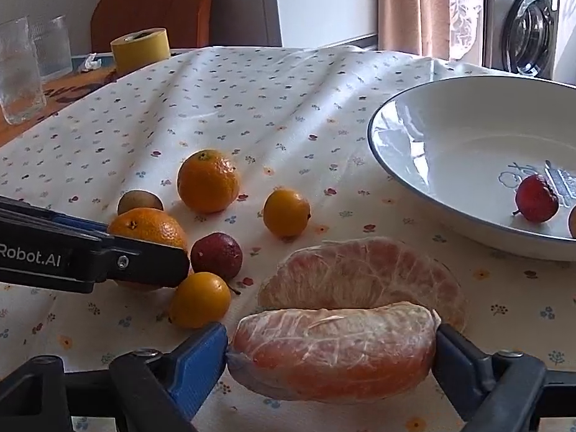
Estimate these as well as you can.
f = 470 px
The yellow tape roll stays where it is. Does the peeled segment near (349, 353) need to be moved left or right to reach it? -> left
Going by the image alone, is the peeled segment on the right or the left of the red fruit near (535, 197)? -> left
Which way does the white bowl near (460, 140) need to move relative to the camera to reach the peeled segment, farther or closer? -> closer
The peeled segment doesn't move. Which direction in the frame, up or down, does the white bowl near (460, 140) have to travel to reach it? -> down
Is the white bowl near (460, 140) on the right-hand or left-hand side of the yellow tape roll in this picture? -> right
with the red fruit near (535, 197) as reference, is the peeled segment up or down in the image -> down
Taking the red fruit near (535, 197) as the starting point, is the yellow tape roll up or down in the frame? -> up
